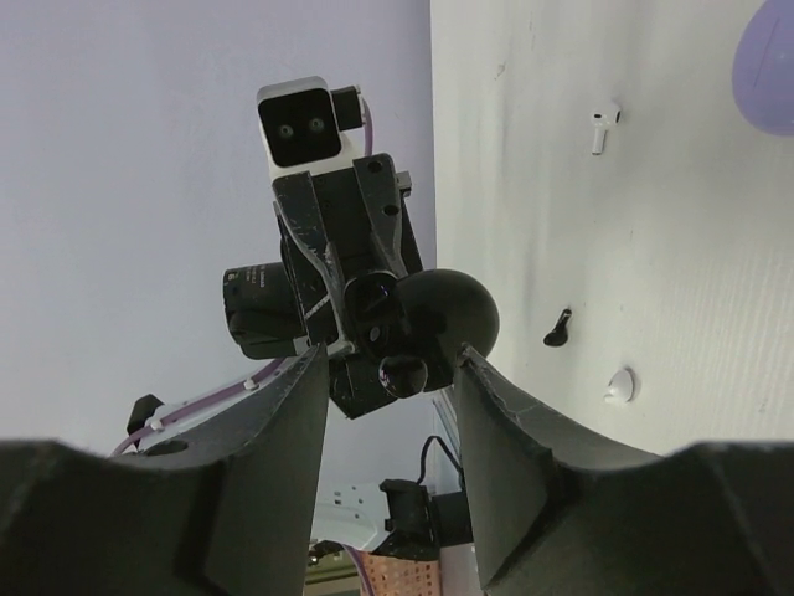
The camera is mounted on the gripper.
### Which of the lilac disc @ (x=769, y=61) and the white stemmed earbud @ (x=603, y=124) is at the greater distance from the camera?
white stemmed earbud

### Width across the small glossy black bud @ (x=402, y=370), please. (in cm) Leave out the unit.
1.6

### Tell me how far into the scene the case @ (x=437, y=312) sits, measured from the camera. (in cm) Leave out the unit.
14.9

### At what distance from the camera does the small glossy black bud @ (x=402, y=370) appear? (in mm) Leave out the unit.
154

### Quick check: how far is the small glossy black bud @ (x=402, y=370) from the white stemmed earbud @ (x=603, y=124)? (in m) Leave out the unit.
0.210

